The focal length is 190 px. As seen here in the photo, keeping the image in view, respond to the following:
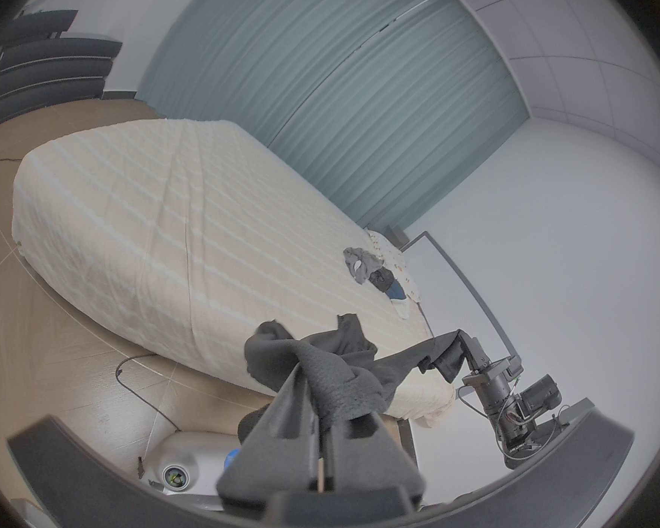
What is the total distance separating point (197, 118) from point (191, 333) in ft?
6.795

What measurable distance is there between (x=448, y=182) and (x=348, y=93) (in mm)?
1382

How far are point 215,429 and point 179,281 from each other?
1.727 ft

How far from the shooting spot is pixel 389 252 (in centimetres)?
157.5

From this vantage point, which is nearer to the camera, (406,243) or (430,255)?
(430,255)

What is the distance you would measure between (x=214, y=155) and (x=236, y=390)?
3.091 ft

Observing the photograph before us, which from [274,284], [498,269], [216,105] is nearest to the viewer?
[274,284]

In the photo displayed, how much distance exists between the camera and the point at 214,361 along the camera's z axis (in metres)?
0.383

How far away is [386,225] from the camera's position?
2.189m

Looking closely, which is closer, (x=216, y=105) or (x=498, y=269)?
(x=498, y=269)

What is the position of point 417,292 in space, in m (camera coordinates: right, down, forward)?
(0.717, 0.231, 1.516)

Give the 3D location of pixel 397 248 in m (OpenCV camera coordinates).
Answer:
(0.743, -0.170, 2.078)

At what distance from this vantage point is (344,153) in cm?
168.7

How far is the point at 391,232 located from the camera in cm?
219.3

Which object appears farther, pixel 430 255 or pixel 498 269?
pixel 430 255

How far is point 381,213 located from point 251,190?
165.2 centimetres

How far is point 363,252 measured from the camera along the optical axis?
1043 millimetres

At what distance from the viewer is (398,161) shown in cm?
174.8

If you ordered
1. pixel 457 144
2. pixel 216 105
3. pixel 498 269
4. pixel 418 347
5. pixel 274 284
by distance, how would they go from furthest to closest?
pixel 457 144, pixel 216 105, pixel 498 269, pixel 274 284, pixel 418 347

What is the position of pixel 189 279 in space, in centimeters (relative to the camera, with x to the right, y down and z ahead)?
(-27.6, 3.2, 32.6)

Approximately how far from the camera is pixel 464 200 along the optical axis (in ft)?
5.621

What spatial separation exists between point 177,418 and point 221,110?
2176 mm

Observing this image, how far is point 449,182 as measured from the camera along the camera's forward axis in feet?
6.179
